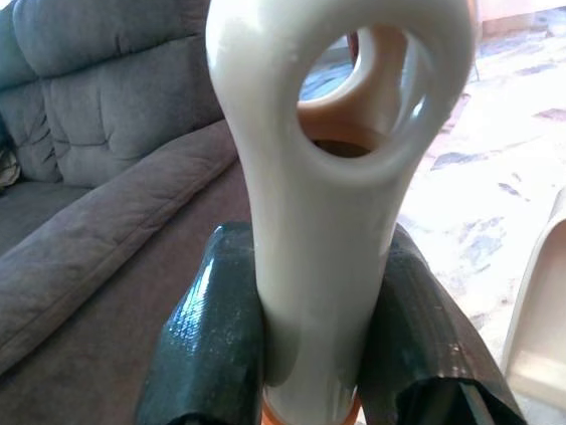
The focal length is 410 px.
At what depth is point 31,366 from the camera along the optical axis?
0.585 m

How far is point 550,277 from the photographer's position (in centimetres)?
47.7

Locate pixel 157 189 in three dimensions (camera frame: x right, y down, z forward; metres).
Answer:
(-0.239, -0.044, 0.777)

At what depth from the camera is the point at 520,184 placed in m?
1.268

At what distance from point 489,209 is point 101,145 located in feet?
3.626

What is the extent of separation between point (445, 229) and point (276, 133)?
1241 millimetres

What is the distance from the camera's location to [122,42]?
87.6cm

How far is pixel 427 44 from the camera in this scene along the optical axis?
0.231 ft

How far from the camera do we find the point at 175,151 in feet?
2.751

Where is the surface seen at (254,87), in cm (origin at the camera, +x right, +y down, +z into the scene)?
(-0.5, -2.1, 7.0)

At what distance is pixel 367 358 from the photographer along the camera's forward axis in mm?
70

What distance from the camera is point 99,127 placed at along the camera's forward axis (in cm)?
102.4

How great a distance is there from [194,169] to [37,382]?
1.459 ft

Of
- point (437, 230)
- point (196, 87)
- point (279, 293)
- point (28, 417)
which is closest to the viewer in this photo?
point (279, 293)

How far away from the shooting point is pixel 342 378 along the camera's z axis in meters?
0.075

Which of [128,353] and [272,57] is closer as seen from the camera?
[272,57]

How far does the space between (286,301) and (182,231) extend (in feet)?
2.498

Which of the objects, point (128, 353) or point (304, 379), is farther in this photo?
point (128, 353)

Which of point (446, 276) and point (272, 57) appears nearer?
point (272, 57)

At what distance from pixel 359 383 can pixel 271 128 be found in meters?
0.049

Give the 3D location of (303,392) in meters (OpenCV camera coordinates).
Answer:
(0.004, 0.034, 0.077)

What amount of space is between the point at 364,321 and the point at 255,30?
5.0cm

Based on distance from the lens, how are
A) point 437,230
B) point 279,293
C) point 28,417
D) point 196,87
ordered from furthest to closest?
point 437,230 > point 196,87 > point 28,417 > point 279,293
